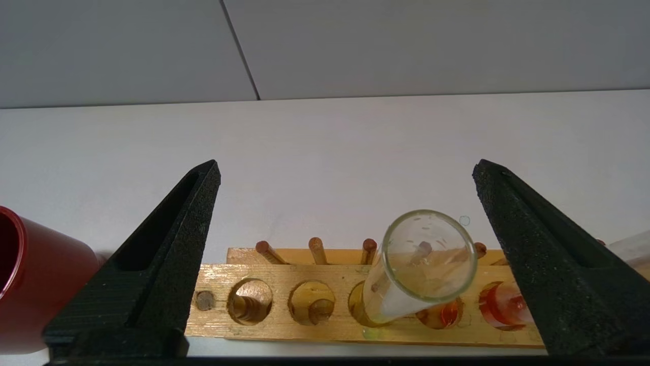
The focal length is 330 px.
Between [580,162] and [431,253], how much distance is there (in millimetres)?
290

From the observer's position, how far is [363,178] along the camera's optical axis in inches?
11.36

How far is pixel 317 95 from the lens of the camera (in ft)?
1.081

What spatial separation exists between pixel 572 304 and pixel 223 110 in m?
0.326

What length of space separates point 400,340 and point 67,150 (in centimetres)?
36.4

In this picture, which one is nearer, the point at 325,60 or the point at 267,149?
the point at 325,60

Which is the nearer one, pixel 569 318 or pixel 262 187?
pixel 569 318

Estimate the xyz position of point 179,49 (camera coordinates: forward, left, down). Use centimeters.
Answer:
(28.2, 12.4, -11.3)

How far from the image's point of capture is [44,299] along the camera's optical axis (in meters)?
0.193

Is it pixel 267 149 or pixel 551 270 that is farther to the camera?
pixel 267 149

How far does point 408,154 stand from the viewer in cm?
29.6

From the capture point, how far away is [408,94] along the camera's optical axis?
1.067 ft

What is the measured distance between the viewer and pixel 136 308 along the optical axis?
66mm

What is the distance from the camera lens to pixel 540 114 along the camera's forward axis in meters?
0.304

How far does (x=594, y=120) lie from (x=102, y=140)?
478 mm

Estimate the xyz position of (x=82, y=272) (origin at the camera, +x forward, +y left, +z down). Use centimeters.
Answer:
(22.2, 16.4, 6.3)

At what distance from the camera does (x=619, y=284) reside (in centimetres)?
6.8

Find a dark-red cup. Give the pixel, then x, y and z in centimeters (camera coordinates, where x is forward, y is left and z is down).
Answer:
(35, 284), at (18.7, 16.5, 6.0)
